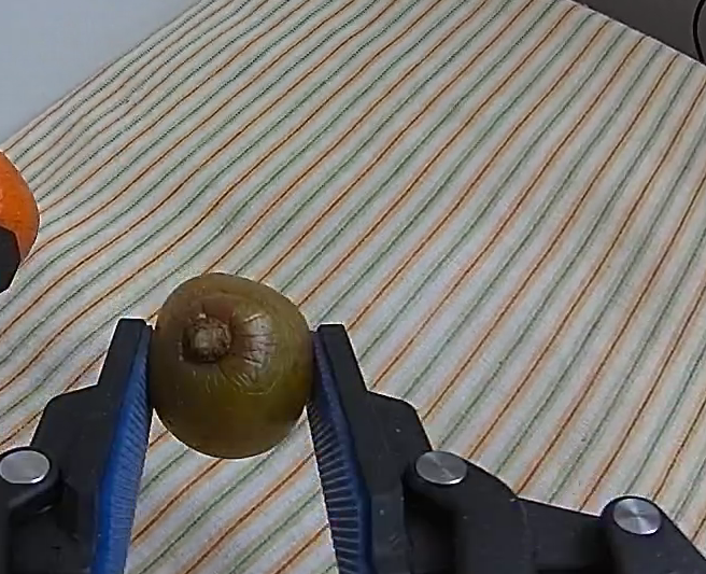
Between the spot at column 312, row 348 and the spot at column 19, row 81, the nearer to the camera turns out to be the spot at column 312, row 348.
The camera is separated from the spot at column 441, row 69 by 27.1 cm.
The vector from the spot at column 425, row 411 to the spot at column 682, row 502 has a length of 8.5 cm.
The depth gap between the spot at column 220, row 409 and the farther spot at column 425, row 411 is 8.9 cm.
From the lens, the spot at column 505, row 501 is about 8.2 cm away.
